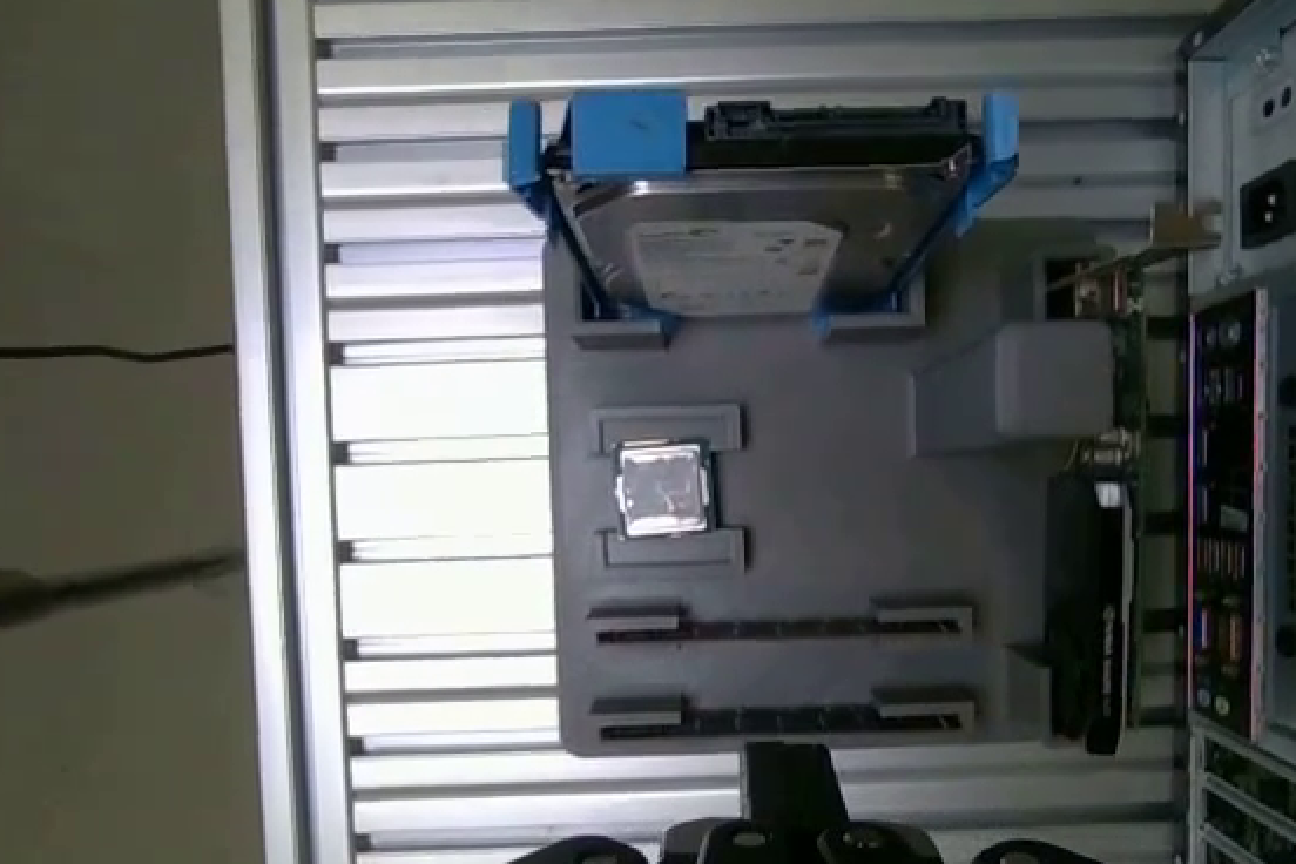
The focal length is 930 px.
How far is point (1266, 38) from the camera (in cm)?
32.7
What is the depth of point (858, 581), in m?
0.36
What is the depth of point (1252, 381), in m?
0.32
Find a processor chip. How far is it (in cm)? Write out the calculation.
Location: (663, 480)
Opposite edges: (616, 489), (710, 489)
Size in the image = 710 − 616 = 94 px
Physical size ≈ 3.5 cm
Distance from the camera = focal length × physical size ÷ size in the image = 930 × 3.5 ÷ 94 = 34.6 cm
